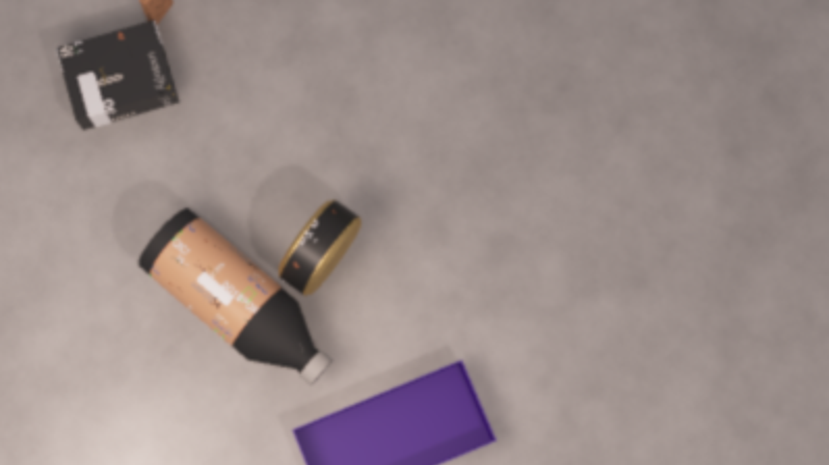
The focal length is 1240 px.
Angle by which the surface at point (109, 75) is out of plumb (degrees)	90°
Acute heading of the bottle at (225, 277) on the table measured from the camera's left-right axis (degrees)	40°
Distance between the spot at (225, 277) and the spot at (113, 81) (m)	0.22 m
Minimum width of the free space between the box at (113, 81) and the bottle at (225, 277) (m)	0.11 m
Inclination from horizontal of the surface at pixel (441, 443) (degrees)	0°
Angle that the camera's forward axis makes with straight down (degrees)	12°
